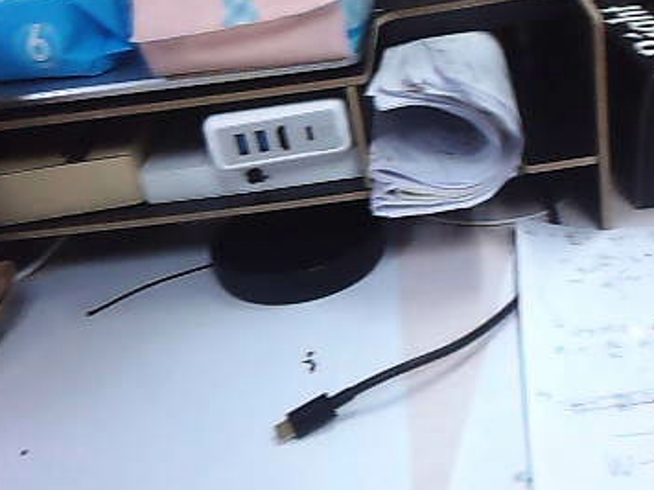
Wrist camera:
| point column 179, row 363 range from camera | 42 cm |
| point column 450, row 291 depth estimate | 43 cm |
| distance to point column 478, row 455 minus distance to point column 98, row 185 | -16 cm |
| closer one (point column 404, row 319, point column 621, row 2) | Point column 404, row 319 |
